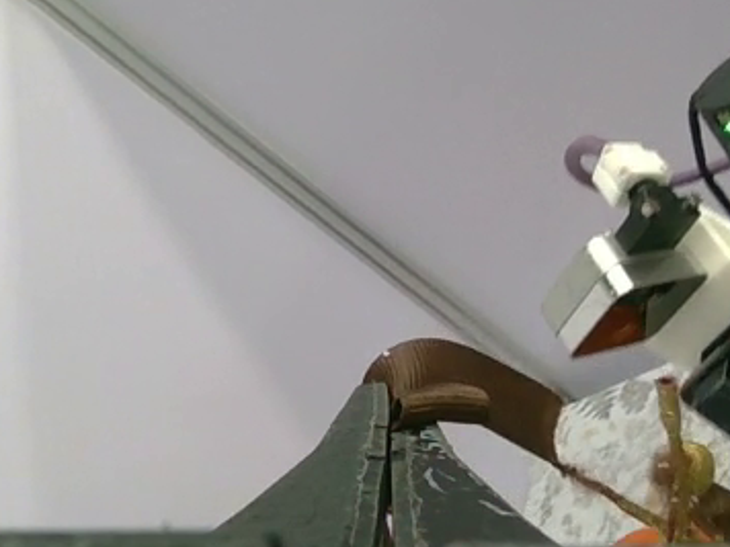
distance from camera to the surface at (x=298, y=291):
101.4 centimetres
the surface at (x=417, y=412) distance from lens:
12.9 centimetres
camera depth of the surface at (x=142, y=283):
89.7 centimetres
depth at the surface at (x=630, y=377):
109.3 centimetres
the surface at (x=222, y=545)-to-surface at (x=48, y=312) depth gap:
79.1 centimetres
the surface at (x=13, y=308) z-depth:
80.8 centimetres
